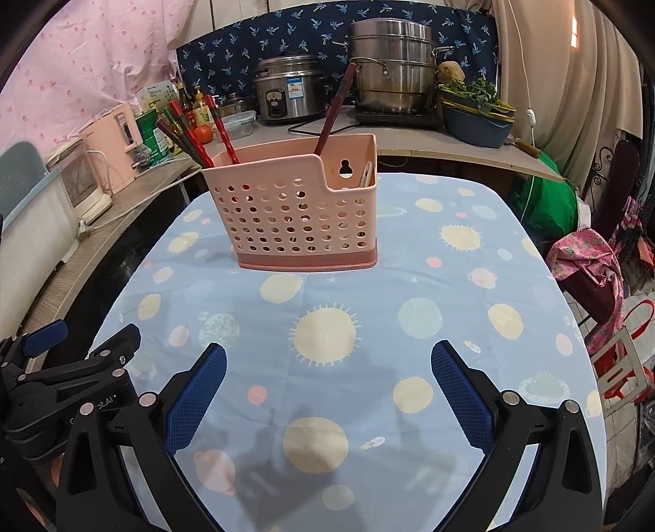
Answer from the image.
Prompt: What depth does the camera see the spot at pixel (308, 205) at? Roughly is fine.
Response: 25 centimetres or so.

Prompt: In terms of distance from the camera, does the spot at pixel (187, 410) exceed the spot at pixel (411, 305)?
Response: Nope

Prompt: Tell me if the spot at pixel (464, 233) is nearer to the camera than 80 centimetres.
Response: Yep

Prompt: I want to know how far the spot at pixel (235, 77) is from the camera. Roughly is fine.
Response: That's 85 centimetres.

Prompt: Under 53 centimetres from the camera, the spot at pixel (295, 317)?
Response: Yep

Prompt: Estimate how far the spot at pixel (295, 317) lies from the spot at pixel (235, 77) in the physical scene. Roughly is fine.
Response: The distance is about 120 centimetres.

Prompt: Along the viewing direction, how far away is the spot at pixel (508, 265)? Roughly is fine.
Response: 28 centimetres or so.

